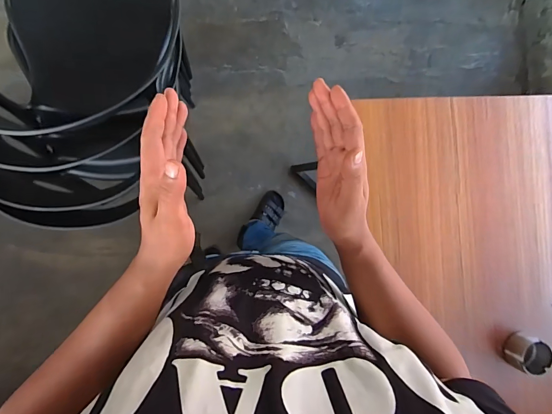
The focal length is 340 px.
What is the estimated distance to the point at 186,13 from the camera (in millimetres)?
1413

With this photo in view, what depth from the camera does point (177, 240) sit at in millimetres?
310

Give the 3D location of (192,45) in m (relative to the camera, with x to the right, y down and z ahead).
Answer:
(-0.339, -0.662, 1.421)

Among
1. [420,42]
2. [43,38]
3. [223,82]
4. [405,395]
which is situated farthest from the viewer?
[420,42]

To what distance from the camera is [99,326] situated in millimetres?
334

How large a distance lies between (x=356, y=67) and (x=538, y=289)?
1.121 metres

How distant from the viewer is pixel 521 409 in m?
0.803

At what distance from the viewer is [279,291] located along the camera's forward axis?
345mm

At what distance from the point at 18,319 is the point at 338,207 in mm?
1531

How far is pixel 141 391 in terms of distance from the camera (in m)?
0.224

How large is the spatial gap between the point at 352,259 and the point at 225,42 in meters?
1.335

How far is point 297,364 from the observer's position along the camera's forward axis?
25.3 cm

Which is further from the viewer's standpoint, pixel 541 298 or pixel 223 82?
pixel 223 82

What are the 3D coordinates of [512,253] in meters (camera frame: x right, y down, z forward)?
(0.557, 0.109, 0.792)

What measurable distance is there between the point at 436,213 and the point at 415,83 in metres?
1.037

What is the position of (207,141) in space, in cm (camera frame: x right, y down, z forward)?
(-27.7, -26.6, 140.3)

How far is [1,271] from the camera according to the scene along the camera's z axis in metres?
1.346

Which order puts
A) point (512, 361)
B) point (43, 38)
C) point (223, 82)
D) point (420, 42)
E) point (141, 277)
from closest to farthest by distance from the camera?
point (141, 277) → point (512, 361) → point (43, 38) → point (223, 82) → point (420, 42)

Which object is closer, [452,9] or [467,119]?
[467,119]

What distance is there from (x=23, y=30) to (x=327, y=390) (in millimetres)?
1052

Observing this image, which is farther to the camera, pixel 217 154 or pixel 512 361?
pixel 217 154

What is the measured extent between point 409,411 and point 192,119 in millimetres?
1347

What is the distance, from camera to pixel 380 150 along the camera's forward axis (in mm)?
740
